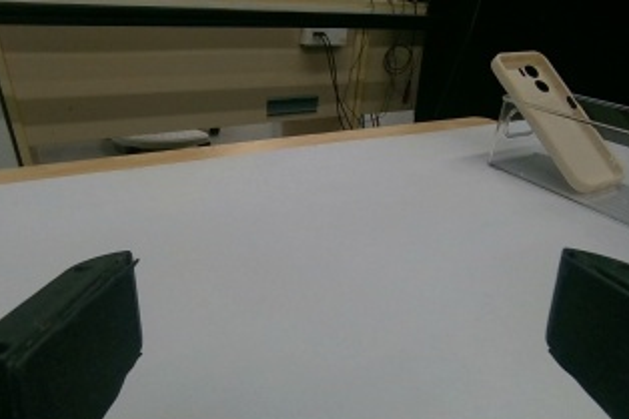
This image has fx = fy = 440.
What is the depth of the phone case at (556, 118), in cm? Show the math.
True size ≈ 17.2 cm
Opposite edges: (511, 53), (604, 188)
Size in pixels = √((604 - 511)² + (188 - 53)²) = 164 px
Depth = focal length · true size / size in pixels = 440 · 17.2 / 164 = 46.1 cm
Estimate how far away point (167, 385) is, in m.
0.197
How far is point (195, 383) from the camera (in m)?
0.199
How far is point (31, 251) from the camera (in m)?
0.283
